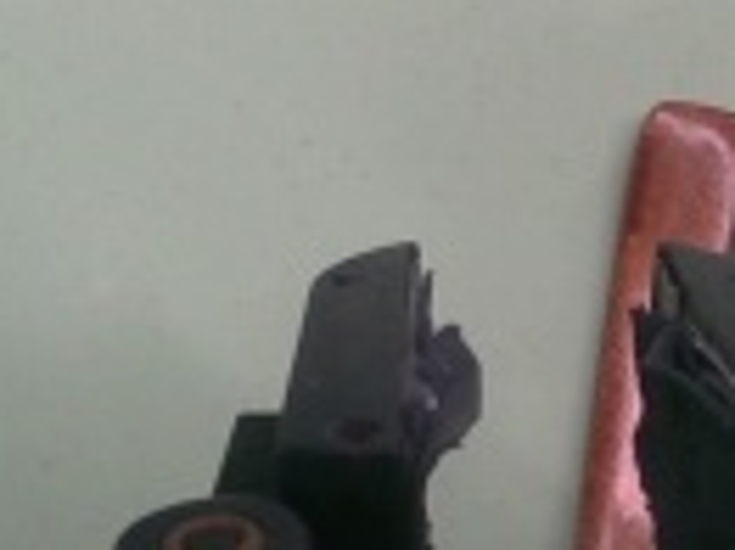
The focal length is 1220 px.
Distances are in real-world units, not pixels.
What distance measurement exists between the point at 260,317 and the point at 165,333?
0.048 feet

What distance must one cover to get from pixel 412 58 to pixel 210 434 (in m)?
0.064

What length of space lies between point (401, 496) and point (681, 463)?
0.088 ft

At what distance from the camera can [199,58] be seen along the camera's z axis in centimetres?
19.2

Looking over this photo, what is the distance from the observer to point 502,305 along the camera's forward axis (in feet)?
0.571

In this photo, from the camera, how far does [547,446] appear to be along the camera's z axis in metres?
0.168

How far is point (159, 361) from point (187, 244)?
18mm

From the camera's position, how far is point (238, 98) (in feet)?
0.622

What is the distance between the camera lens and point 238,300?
7.15 inches

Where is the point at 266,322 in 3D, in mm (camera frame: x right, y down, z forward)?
(-14, 7, 180)

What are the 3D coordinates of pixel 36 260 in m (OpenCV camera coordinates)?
(-0.050, -0.002, 0.189)

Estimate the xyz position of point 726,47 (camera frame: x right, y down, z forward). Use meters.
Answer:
(0.053, -0.034, 0.177)

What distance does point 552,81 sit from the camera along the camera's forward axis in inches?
7.13

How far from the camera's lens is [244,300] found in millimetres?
181

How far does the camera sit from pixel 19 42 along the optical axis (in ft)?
0.652

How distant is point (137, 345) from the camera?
18.3cm
